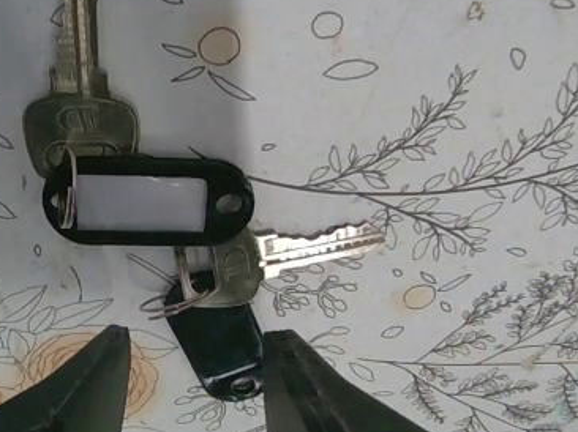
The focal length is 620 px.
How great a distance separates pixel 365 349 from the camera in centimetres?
18.2

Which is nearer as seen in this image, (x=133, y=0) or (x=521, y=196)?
(x=133, y=0)

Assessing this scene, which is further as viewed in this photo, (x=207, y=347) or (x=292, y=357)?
(x=207, y=347)

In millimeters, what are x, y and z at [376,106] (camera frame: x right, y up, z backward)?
(19, 24, -142)

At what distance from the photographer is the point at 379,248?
0.536ft

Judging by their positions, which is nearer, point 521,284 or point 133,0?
point 133,0

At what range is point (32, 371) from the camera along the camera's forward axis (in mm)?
164

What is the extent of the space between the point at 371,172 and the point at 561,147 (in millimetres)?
46

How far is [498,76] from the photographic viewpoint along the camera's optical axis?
0.14 m

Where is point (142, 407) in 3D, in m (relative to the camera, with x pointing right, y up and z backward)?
(-0.044, -0.058, -0.179)

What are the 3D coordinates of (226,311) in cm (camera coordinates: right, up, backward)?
(-1.7, -2.6, -16.3)

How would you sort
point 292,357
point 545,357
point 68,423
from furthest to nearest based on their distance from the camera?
point 545,357
point 292,357
point 68,423

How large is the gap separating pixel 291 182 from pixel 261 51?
0.105 ft

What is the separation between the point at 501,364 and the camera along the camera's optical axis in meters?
0.20

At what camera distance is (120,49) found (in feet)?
0.41

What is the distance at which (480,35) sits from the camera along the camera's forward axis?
13.8 cm

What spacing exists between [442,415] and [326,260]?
0.08 metres

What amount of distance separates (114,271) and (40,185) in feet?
0.10

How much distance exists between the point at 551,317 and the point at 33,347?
149 millimetres

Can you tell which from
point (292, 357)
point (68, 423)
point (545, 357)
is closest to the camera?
point (68, 423)

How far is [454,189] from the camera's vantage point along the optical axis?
0.517ft

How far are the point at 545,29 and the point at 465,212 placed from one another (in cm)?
4.5

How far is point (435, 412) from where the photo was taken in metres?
0.20
